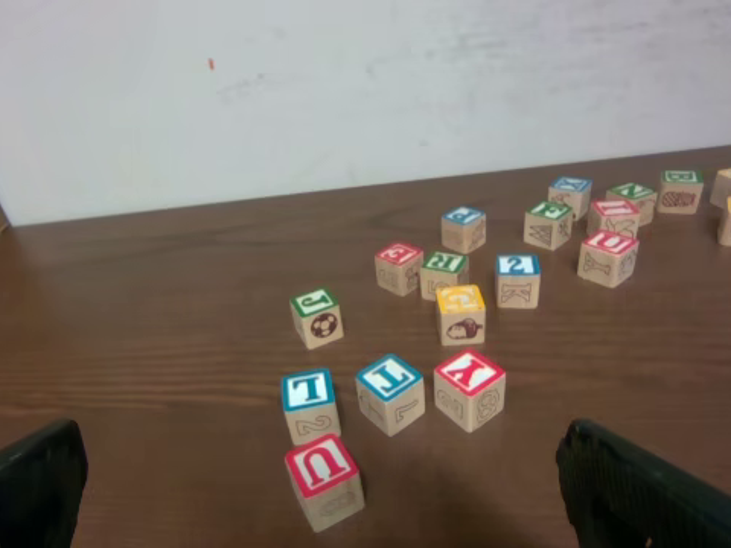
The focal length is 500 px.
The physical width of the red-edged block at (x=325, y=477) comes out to 3 centimetres.
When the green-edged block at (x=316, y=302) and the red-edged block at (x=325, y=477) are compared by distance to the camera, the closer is the red-edged block.
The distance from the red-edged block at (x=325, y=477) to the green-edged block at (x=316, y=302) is 15 centimetres.
